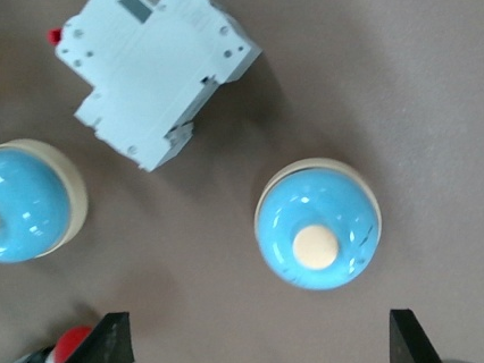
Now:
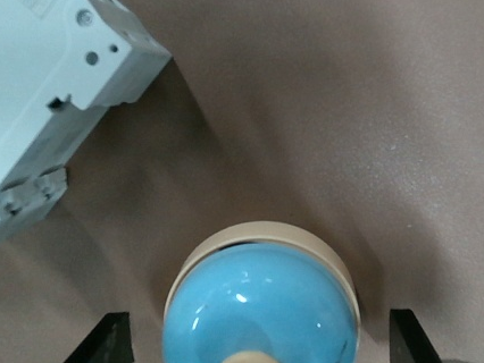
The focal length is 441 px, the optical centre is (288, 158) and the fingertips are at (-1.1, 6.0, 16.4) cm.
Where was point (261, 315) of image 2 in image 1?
[321, 207]
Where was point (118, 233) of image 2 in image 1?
[223, 166]
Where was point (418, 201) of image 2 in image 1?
[420, 145]
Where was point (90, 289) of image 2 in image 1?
[204, 202]
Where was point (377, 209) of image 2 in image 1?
[393, 151]
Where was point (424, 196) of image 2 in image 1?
[424, 142]
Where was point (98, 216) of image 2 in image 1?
[210, 154]
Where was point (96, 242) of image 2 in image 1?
[208, 171]
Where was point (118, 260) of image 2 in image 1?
[223, 183]
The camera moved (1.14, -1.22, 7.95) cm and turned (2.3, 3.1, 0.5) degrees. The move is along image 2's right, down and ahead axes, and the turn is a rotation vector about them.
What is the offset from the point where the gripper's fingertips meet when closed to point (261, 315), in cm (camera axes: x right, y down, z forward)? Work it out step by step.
Same point in image 1: (321, 207)
Lens distortion: small
Corrected for the turn = (321, 207) rotated by (-2.3, -3.1, -0.5) degrees = (298, 225)
Shift in y = 225 - 315 = -90 px
Pixels from centre = 225 - 158 = 67 px
Depth = (focal length * move down - pixels from centre * move ahead) / shift = (441 * (-1.22) - 67 * 7.95) / (-90) = (-538.02 - 532.65) / (-90) = -1070.67 / (-90) = 11.9 cm
Right of the camera = (x - centre x) * depth / focal length = (261 - 288) * 11.9 / 441 = -0.7 cm
Down from the camera = (y - centre y) * depth / focal length = (315 - 158) * 11.9 / 441 = 4.2 cm
Offset = (right, down, depth) - fingertips = (-0.7, 4.2, 11.9) - (-1.1, 6.0, 16.4) = (0.4, -1.8, -4.5) cm
Between the fingers? no
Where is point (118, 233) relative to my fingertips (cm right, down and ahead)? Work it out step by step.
Same point in image 1: (223, 166)
Lens distortion: small
Corrected for the turn = (223, 166) rotated by (-2.3, -3.1, -0.5) degrees = (198, 185)
Shift in x = 198 - 118 = 80 px
Pixels from centre = 198 - 288 = -90 px
Depth = (focal length * move right - pixels from centre * move ahead) / shift = (441 * 1.14 - (-90) * 7.95) / 80 = (502.74 - (-715.5)) / 80 = 1218.24 / 80 = 15.2 cm
Right of the camera = (x - centre x) * depth / focal length = (118 - 288) * 15.2 / 441 = -5.9 cm
Down from the camera = (y - centre y) * depth / focal length = (233 - 158) * 15.2 / 441 = 2.6 cm
Offset = (right, down, depth) - fingertips = (-5.9, 2.6, 15.2) - (-1.1, 6.0, 16.4) = (-4.8, -3.4, -1.2) cm
Between the fingers? no
